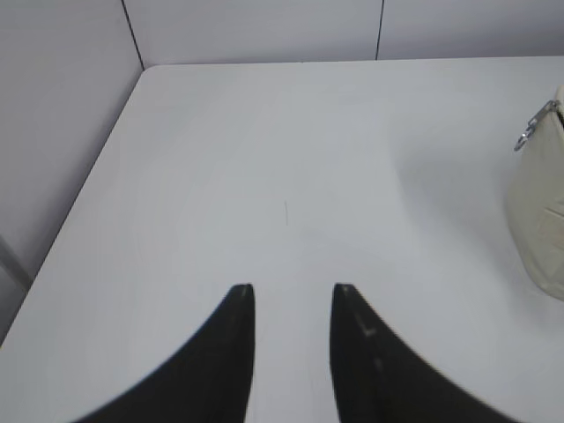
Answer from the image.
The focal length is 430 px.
Prompt: What is the distance between the camera and point (93, 335)? Report lengths in meters.
Response: 0.399

Prompt: Point (304, 85) is how far from the camera? Report lengths in meters.
Response: 0.678

Prompt: Depth of point (165, 243) from the viewer? Report lengths in meters.
Response: 0.470

Prompt: Would point (412, 371) be farther from the viewpoint than point (42, 348)? (yes/no)
Response: no

